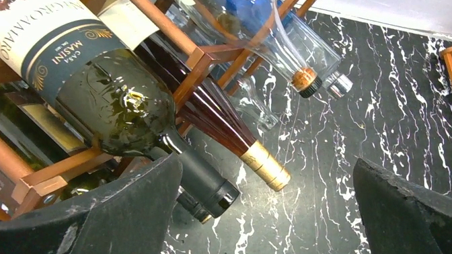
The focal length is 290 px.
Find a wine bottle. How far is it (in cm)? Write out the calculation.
Location: (51, 39)
Opposite edges: (70, 124), (136, 56)
Size in pixels = √((136 − 70)² + (124 − 56)²) = 95 px
Actual size ≈ 6.9 cm
Distance from the camera = focal length × actual size / size in pixels = 290 × 6.9 / 95 = 21.1 cm
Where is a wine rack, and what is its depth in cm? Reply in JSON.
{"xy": [40, 185], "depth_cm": 18.6}
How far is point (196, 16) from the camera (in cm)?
30.7
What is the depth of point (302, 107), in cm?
54.0
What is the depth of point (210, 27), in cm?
31.4
